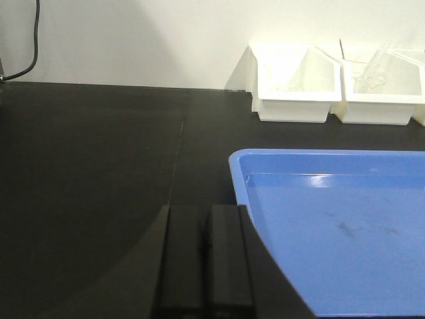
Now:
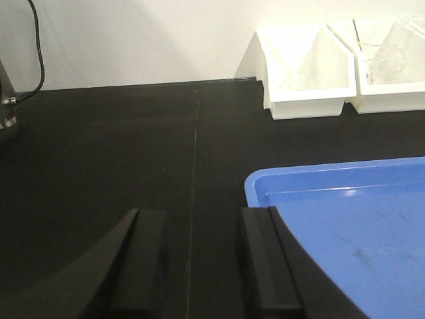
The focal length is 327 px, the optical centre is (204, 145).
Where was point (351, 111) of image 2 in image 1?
[335, 121]
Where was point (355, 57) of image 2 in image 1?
[341, 66]
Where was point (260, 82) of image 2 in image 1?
[249, 93]
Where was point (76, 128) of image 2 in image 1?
[60, 111]
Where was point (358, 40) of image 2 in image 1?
[344, 59]
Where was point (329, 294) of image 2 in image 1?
on the gripper
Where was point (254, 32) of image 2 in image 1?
[247, 46]
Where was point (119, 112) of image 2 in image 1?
[107, 104]
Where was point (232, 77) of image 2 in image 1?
[222, 88]
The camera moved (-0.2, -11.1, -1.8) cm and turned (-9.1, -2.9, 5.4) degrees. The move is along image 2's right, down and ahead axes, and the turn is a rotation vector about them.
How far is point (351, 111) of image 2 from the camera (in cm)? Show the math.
In image 1: (335, 121)
Lens distortion: small
Without the rotation = (335, 121) rotated by (9.1, 2.9, -5.4) degrees = (353, 53)
Parallax in y = 53 − 111 = -58 px
Pixels from centre = 53 − 145 = -92 px
Depth = (focal length × move down − pixels from centre × move ahead) / parallax = (327 × (-11.1) − (-92) × (-1.8)) / (-58) = (-3629.7 − 165.6) / (-58) = -3795.3 / (-58) = 65.4 cm
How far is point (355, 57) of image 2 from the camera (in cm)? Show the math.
In image 1: (341, 66)
Lens distortion: small
Without the rotation = (341, 66) rotated by (9.1, 2.9, -5.4) degrees = (358, -9)
Parallax in y = -9 − 57 = -66 px
Pixels from centre = -9 − 145 = -154 px
Depth = (focal length × move down − pixels from centre × move ahead) / parallax = (327 × (-11.1) − (-154) × (-1.8)) / (-66) = (-3629.7 − 277.2) / (-66) = -3906.9 / (-66) = 59.2 cm
